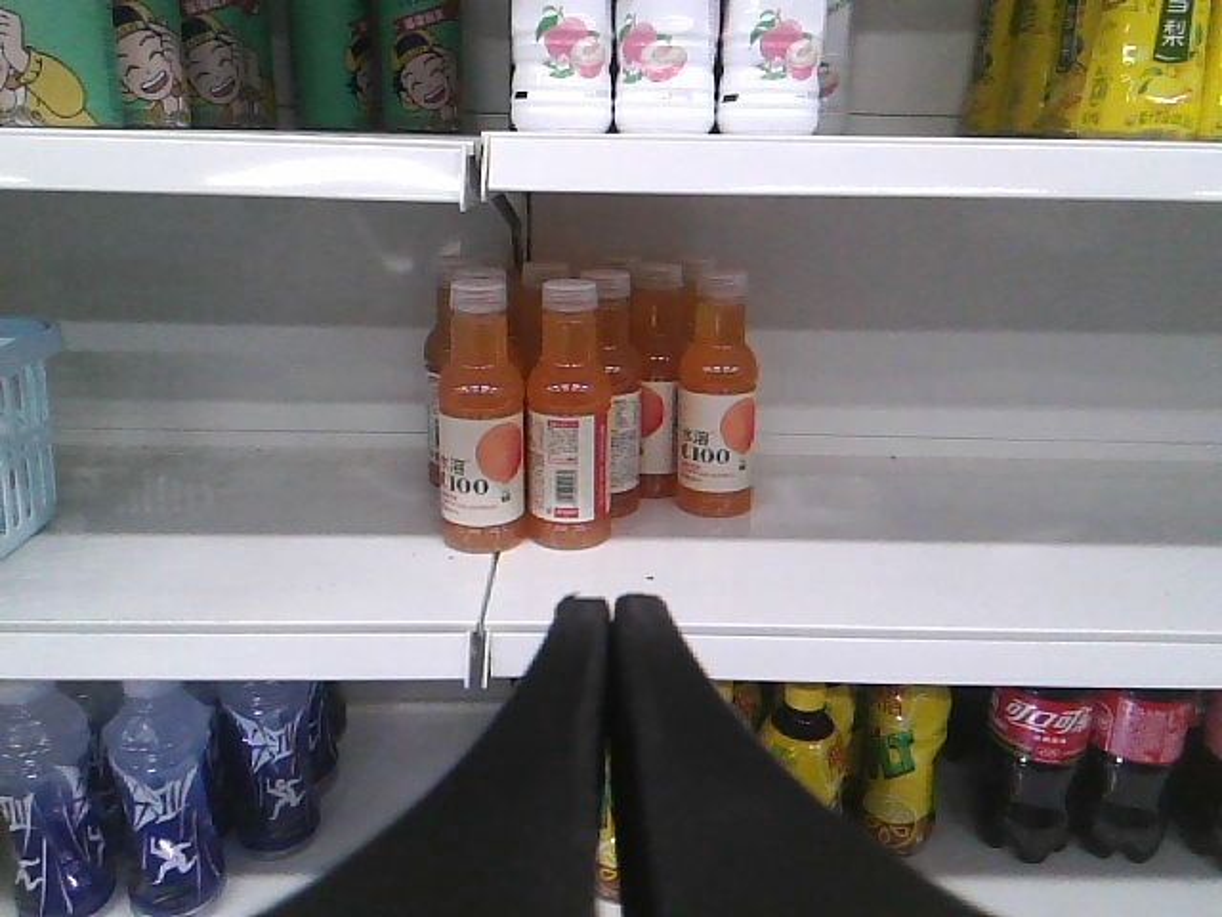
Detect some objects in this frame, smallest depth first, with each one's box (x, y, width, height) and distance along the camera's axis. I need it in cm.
1. white bottle: [510, 0, 103, 132], 56.1 cm
2. white bottle: [718, 0, 109, 136], 56.3 cm
3. white bottle: [615, 0, 105, 134], 56.4 cm
4. yellow can: [1079, 0, 132, 139], 57.3 cm
5. green can: [113, 0, 78, 128], 58.8 cm
6. orange juice bottle: [527, 279, 84, 269], 66.9 cm
7. orange juice bottle: [439, 277, 86, 275], 67.0 cm
8. green can: [179, 0, 98, 128], 67.7 cm
9. blue bottle: [103, 682, 122, 235], 68.7 cm
10. blue bottle: [0, 682, 115, 235], 69.1 cm
11. orange juice bottle: [582, 269, 60, 249], 71.7 cm
12. green can: [378, 0, 84, 132], 72.7 cm
13. orange juice bottle: [678, 269, 80, 249], 73.5 cm
14. green can: [290, 0, 88, 130], 74.5 cm
15. orange juice bottle: [632, 262, 52, 237], 76.5 cm
16. dark cola bottle: [1073, 690, 122, 174], 76.8 cm
17. blue bottle: [220, 682, 99, 176], 76.8 cm
18. dark cola bottle: [976, 688, 116, 176], 77.6 cm

